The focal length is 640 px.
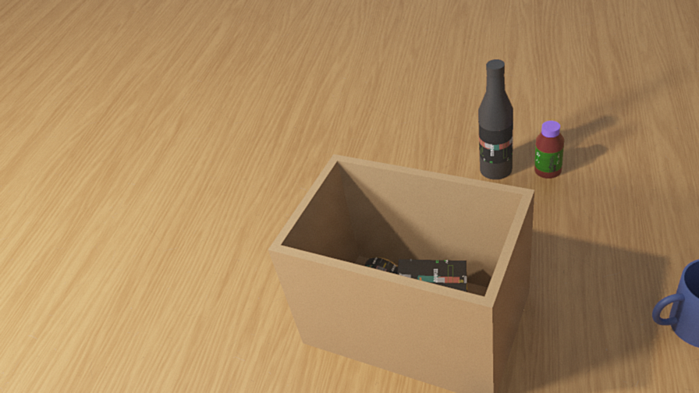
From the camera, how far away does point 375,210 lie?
3.251 feet

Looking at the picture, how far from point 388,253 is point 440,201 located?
0.178m

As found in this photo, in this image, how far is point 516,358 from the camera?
910 mm

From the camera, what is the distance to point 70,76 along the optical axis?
1739mm

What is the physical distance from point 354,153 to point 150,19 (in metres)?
0.979

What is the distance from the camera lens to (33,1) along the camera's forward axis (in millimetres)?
2176

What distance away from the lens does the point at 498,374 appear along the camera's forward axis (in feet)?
2.815

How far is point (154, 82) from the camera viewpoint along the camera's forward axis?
1.644 meters

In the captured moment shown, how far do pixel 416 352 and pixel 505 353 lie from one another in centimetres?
12.8

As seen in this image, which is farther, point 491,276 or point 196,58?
point 196,58

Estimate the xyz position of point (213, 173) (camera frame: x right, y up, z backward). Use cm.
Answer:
(-28.5, 4.8, -133.0)

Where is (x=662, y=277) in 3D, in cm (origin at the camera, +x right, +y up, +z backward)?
(47.7, -12.3, -96.8)

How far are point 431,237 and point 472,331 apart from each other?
0.235m

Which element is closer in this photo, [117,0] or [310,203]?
[310,203]

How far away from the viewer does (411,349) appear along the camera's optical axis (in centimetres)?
85.7

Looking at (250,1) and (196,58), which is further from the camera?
(250,1)

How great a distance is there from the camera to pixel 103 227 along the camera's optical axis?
4.141 ft

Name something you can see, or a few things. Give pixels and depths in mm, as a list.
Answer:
- mug (683,306): 856 mm
- bottle (495,125): 1093 mm
